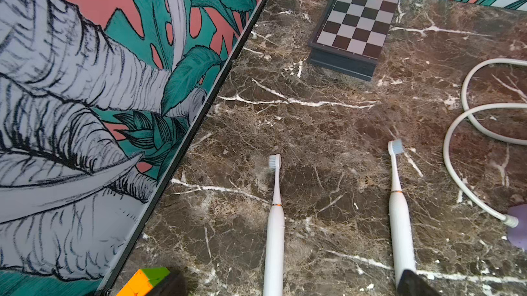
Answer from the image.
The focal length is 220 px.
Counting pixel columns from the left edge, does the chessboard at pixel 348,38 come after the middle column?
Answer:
Yes.
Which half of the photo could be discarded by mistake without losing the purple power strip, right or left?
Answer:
Left.
